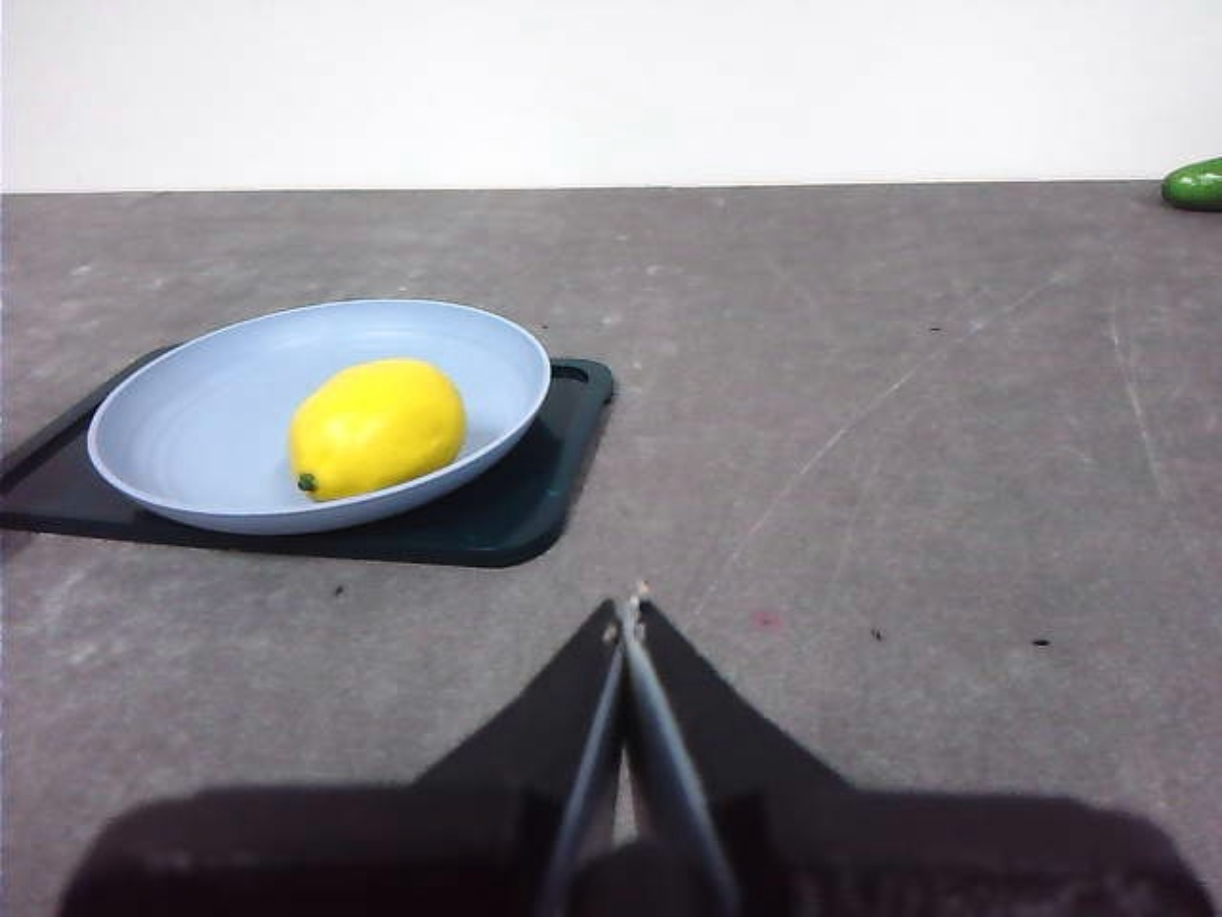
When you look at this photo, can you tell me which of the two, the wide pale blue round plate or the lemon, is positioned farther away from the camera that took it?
the wide pale blue round plate
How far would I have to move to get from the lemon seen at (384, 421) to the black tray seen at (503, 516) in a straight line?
6.0 cm
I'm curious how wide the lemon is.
6.8 cm
